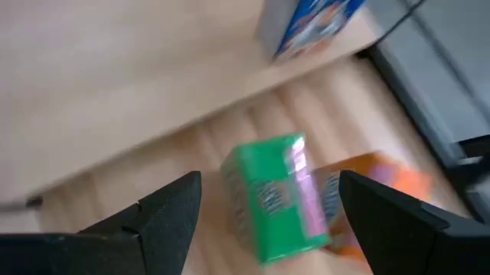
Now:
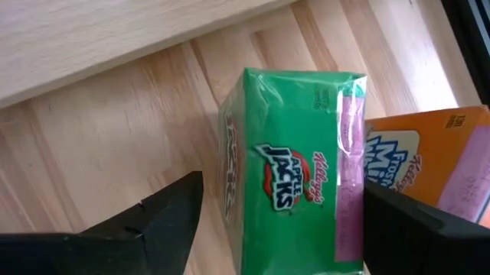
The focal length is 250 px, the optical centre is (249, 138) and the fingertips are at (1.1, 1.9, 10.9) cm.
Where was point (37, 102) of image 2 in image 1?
[96, 174]
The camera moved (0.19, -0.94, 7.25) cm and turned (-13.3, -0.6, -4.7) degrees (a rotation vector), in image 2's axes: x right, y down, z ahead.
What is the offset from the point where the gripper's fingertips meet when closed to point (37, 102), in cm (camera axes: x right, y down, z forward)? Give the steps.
In image 1: (96, 174)
Lens distortion: small
With the camera's turn undone = (96, 174) rotated by (13.3, 0.6, 4.7) degrees = (100, 103)
Disparity in x = 100 − 37 = 63 px
Pixels from centre = 100 − 249 = -149 px
Depth = (focal length × move right − pixels from centre × move ahead) / disparity = (250 × 0.19 − (-149) × 7.25) / 63 = (47.5 − (-1080.25)) / 63 = 1127.75 / 63 = 17.9 cm
Right of the camera ≈ -15.5 cm
Down from the camera ≈ -2.6 cm
From the fingertips = (right, down, depth) − fingertips = (-15.5, -2.6, 17.9) − (1.1, 1.9, 10.9) = (-16.6, -4.5, 7.0) cm
If I closed now, would that point be between the fingertips? no
